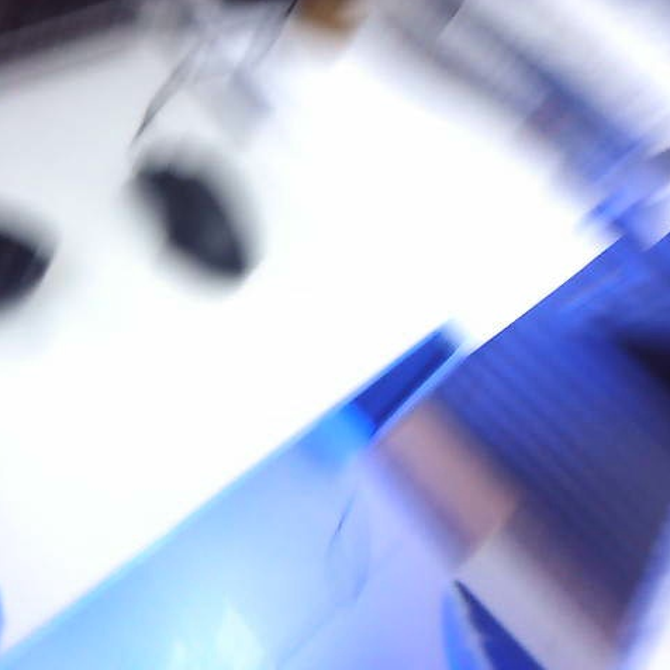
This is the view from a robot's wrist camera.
Does the black mouse near (200, 227) lie closer than 79 cm to the tips of the claw?
A) No
B) Yes
=> B)
